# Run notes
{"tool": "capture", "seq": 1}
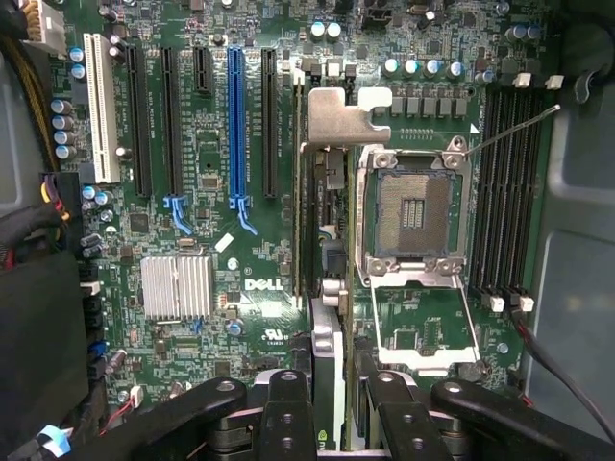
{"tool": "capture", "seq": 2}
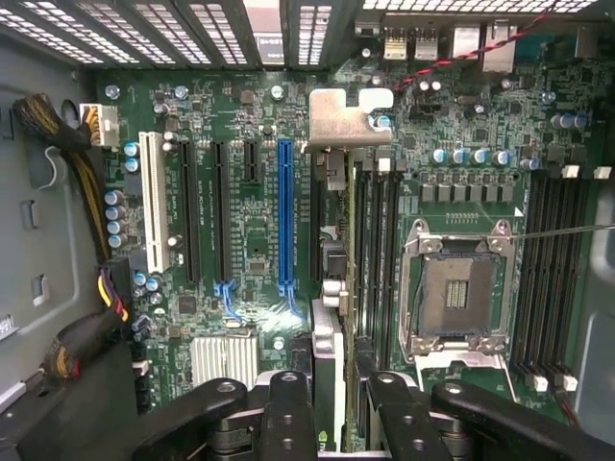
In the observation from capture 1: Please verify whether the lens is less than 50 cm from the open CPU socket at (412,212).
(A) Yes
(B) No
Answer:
A
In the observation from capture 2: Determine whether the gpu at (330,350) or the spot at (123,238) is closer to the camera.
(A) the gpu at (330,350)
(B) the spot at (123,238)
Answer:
A
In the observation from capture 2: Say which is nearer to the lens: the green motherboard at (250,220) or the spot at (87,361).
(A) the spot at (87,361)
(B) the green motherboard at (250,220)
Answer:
A
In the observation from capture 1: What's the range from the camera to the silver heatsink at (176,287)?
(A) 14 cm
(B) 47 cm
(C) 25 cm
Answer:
C
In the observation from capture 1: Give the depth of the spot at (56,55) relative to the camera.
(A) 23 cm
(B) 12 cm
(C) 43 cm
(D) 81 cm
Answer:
A
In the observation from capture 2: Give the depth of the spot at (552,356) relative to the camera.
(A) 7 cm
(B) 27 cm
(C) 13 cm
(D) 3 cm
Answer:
B
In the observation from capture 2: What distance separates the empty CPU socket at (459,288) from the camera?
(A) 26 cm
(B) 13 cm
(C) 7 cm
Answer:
A
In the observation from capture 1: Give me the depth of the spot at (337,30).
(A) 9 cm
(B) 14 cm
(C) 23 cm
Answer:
C
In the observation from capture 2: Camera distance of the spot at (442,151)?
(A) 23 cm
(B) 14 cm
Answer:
A
